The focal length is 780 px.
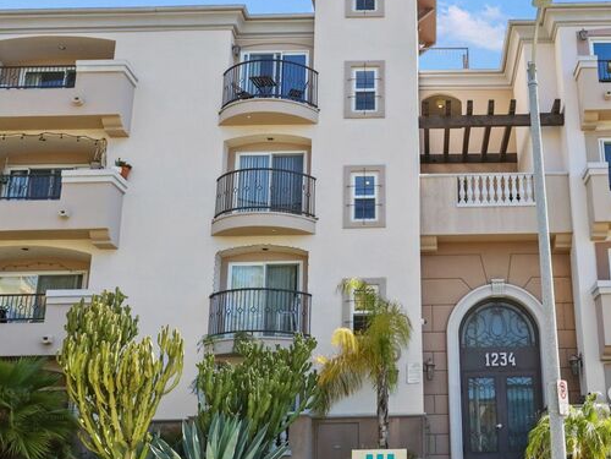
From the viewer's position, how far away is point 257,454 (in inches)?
665

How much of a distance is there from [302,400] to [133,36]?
1207 cm

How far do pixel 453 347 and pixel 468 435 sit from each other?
2226mm

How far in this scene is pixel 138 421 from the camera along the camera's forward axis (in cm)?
1569

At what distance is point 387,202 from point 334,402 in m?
5.29

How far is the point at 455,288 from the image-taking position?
20.2m

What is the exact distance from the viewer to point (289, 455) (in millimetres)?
17941

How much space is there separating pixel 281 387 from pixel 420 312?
4.46 metres

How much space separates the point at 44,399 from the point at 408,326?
26.9 feet

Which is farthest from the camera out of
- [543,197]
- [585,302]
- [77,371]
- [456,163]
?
[456,163]

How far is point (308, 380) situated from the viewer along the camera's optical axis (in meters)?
18.0

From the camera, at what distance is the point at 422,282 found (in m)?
20.4

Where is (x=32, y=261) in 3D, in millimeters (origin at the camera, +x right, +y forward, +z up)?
(-7281, 22914, -883)

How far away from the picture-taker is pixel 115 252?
21394mm

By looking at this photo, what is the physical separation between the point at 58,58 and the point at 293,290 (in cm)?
1092

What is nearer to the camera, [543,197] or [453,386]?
[543,197]

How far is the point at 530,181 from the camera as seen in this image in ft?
65.4

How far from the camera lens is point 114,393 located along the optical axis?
15.5 m

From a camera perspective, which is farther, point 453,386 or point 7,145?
point 7,145

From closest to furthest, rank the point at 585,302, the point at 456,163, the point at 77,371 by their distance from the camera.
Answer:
the point at 77,371 → the point at 585,302 → the point at 456,163

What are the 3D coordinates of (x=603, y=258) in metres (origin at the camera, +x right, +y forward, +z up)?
(7.57, 18.98, -0.74)

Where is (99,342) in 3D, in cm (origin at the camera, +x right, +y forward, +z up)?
(-384, 1579, -216)
